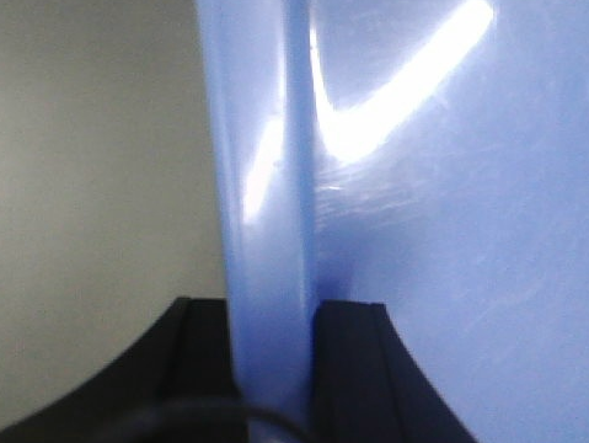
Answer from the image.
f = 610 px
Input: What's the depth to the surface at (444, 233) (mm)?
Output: roughly 153mm
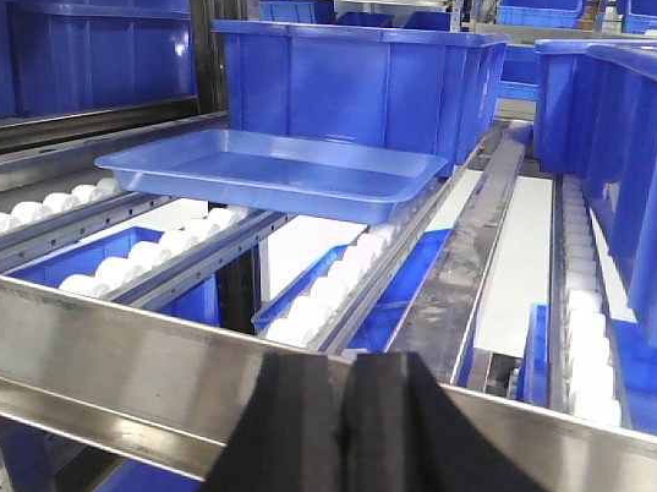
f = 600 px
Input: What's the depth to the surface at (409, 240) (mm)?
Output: roughly 539mm
